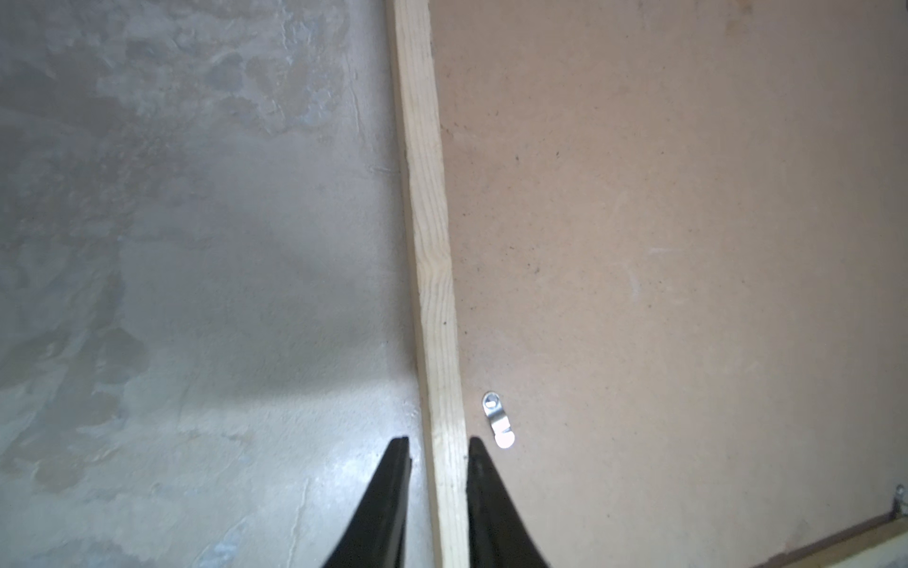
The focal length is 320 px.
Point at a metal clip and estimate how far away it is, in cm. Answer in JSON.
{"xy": [499, 422], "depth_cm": 15.1}
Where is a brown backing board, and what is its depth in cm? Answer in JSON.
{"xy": [676, 146], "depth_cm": 16.9}
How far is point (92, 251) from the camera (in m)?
0.116
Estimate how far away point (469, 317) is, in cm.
14.6
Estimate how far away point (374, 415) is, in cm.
13.9
